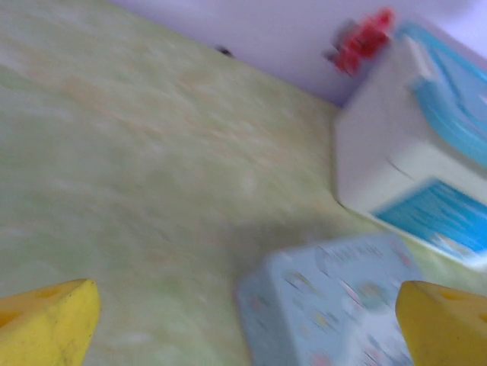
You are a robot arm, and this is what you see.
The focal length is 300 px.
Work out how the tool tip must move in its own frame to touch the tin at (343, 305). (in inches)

3.0 inches to the right, 5.0 inches down, 3.6 inches forward

